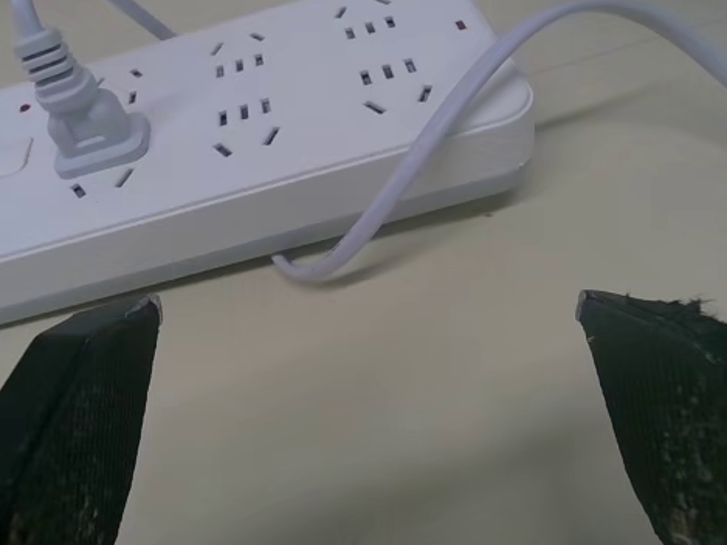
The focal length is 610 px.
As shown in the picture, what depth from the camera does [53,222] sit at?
0.522ft

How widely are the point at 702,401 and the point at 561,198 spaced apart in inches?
4.64

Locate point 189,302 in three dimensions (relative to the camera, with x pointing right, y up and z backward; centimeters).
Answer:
(-5.0, -0.9, -17.5)

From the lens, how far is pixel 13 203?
166 mm

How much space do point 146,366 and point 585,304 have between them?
0.070 m

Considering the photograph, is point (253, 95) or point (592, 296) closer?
point (592, 296)

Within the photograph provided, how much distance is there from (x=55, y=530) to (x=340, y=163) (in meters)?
0.112

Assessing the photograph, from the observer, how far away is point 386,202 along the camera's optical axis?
153 millimetres

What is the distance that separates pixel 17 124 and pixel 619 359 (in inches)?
7.41

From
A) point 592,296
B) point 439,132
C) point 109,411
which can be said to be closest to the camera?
point 109,411

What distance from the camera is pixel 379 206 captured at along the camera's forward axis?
0.154 metres

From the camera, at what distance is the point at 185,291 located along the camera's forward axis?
7.01 inches

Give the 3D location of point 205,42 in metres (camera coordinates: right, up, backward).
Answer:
(-0.052, 0.077, -0.198)

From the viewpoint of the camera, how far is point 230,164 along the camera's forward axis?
161 mm

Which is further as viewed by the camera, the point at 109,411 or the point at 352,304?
the point at 352,304

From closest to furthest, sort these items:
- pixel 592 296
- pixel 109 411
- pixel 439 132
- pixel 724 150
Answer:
pixel 109 411 → pixel 592 296 → pixel 439 132 → pixel 724 150

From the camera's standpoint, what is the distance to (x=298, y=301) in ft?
0.560

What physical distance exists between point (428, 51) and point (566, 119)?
5.8cm

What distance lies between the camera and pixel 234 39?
0.645 feet

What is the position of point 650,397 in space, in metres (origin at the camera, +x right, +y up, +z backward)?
(0.037, -0.016, -0.083)

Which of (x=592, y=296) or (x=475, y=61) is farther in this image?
(x=475, y=61)

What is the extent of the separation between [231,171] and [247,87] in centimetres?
3.5

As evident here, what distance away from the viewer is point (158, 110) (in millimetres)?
179
